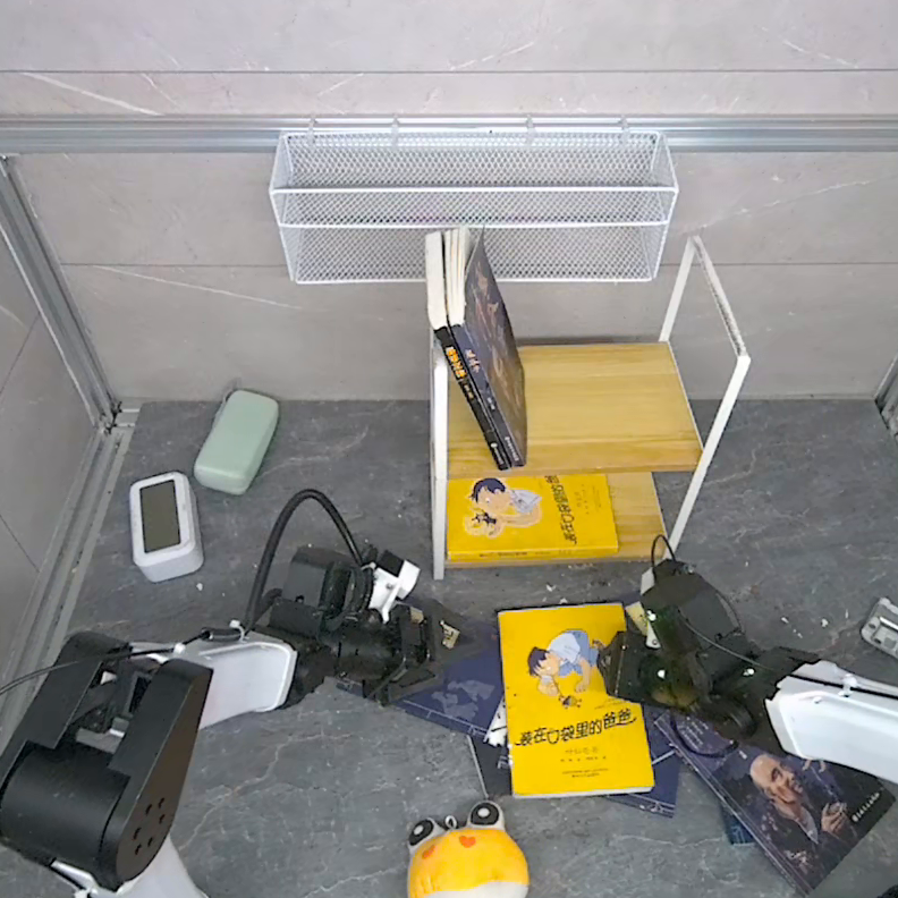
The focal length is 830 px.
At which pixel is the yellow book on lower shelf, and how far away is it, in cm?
(540, 514), 104.3 cm
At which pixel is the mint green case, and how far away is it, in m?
(235, 445), 1.154 m
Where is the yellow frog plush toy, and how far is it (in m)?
(466, 875), 0.747 m
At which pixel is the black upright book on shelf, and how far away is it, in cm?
(466, 297), 75.4 cm
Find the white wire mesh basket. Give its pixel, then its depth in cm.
(324, 185), 94.2 cm
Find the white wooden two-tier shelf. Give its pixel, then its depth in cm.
(619, 411), 93.6 cm
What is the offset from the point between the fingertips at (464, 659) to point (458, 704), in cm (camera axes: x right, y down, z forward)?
-0.6, 5.3, 1.5
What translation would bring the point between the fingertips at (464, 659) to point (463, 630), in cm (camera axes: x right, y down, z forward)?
-0.1, -3.9, -4.3
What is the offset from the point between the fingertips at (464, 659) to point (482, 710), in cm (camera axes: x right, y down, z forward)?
2.0, 5.6, 0.2
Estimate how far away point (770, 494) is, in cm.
113.3
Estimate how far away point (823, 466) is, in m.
1.167
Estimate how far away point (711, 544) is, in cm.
108.0
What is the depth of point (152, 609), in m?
1.025
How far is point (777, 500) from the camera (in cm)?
112.3
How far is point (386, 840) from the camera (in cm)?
84.1
